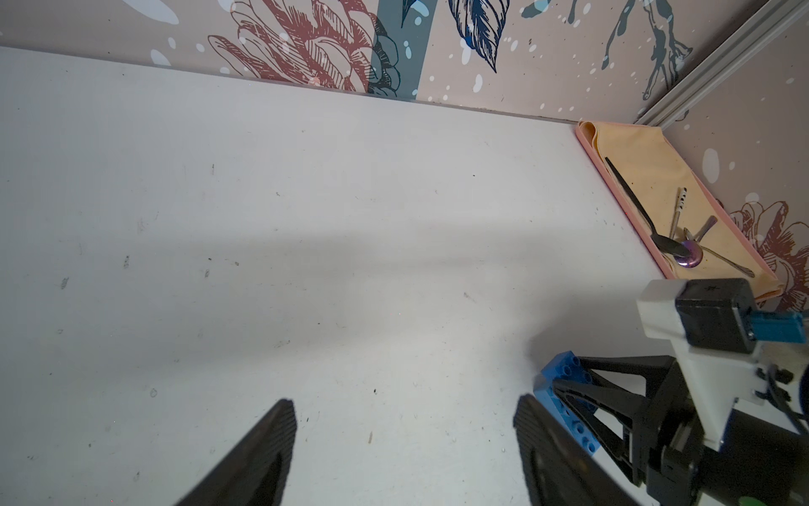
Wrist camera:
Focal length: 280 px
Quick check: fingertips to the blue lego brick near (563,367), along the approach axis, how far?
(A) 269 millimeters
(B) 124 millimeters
B
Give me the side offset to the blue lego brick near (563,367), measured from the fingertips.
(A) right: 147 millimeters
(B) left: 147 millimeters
A
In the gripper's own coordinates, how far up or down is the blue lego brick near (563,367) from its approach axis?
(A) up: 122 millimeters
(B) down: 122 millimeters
B
